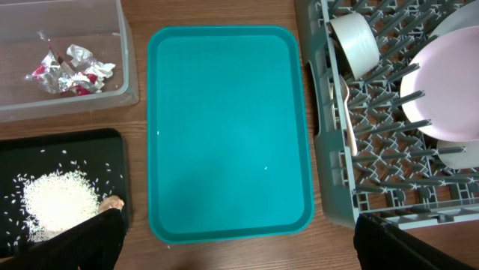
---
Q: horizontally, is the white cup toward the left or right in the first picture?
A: right
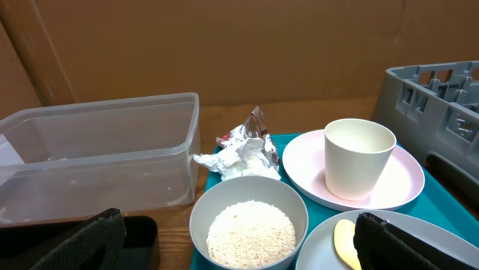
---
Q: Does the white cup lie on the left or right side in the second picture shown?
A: right
